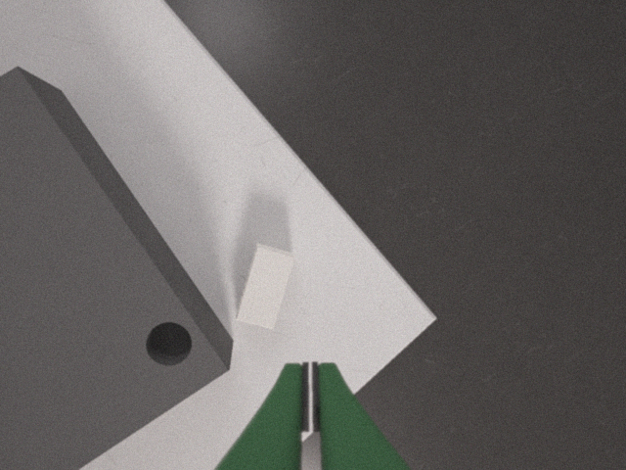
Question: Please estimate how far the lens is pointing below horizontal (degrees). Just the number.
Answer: 81

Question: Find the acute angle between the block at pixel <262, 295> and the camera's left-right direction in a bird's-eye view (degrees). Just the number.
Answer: 73

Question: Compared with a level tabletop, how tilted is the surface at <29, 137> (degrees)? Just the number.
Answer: 0

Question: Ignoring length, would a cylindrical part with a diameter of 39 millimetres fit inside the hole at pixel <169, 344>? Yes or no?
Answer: no

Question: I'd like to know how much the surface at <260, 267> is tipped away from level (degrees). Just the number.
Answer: 0

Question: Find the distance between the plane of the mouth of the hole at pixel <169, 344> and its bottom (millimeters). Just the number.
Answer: 14

